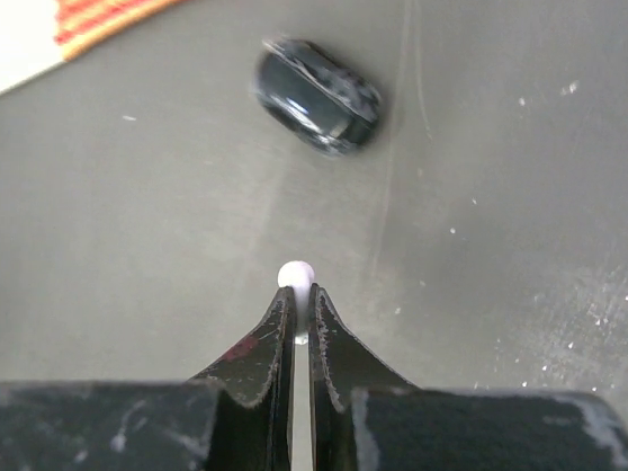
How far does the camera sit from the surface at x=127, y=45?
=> It's roughly 10.5 in from the lens.
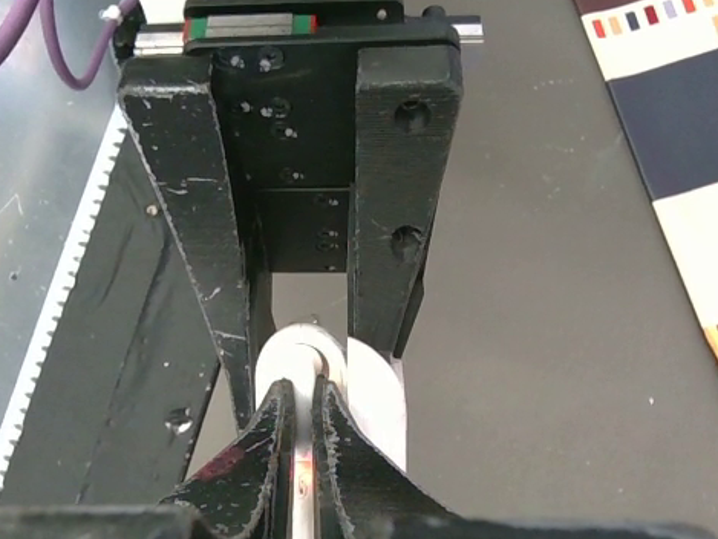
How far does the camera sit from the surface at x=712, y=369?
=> It's roughly 16.3 in from the lens.
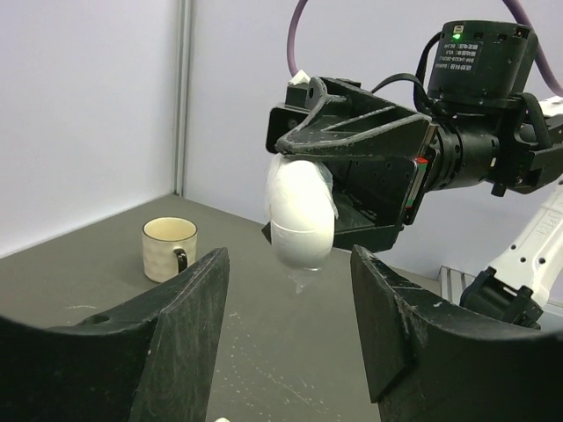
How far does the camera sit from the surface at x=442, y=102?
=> It's roughly 9.7 in from the lens.
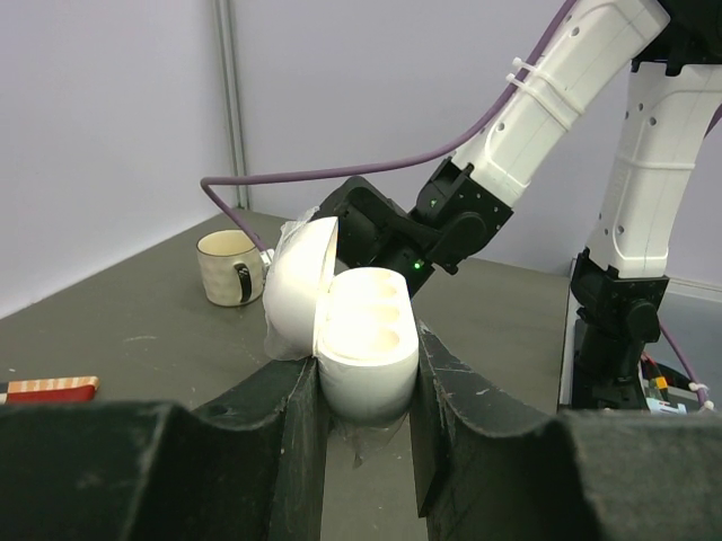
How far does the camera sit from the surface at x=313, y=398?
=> It's roughly 3.7 in from the lens.
